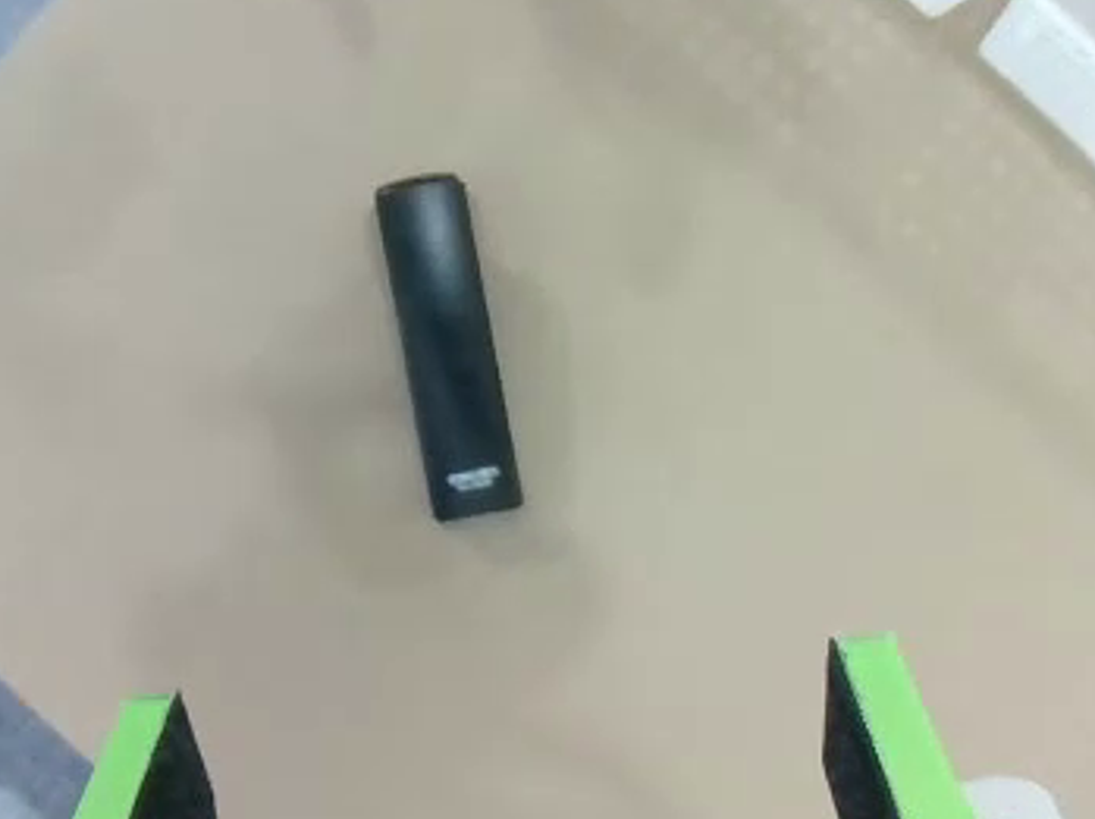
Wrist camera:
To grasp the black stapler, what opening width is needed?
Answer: 2.8 cm
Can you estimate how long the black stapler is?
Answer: 11.1 cm
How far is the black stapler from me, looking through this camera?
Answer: 35.8 cm
